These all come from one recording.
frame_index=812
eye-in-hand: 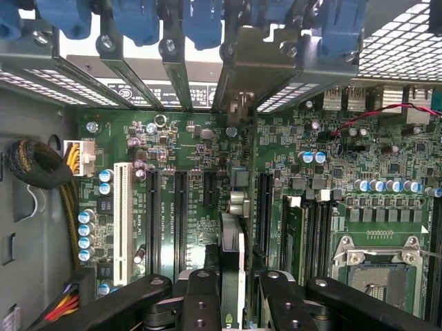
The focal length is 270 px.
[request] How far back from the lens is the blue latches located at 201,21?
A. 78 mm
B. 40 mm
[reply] A
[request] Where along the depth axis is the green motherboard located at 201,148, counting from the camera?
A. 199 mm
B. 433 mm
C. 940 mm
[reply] A
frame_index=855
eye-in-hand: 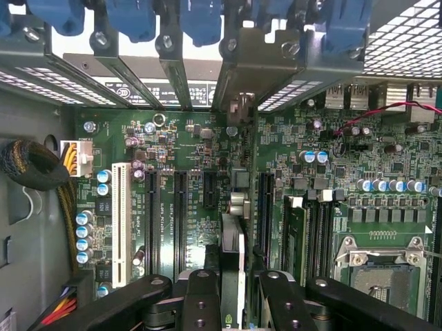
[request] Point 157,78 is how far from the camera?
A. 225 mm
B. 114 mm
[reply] B
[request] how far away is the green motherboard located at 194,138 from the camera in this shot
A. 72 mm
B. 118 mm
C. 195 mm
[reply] C
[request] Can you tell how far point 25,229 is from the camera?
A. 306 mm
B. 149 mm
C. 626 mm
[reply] B
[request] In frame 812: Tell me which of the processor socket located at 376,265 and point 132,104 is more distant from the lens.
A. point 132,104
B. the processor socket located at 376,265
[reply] B
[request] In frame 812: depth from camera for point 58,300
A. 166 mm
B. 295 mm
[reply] A
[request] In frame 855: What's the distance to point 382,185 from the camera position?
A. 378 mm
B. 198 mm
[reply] B
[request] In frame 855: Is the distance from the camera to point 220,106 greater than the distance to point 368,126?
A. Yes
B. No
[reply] B
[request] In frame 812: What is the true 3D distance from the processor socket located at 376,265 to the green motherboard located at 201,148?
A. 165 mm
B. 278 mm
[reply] A
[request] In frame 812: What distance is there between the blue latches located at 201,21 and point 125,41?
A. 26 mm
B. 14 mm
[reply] A
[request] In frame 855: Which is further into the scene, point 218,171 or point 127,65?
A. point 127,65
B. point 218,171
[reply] B
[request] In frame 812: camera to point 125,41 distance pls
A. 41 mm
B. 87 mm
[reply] B
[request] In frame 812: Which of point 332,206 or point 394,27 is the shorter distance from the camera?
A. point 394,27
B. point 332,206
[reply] A
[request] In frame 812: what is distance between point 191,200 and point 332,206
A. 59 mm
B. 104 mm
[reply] B
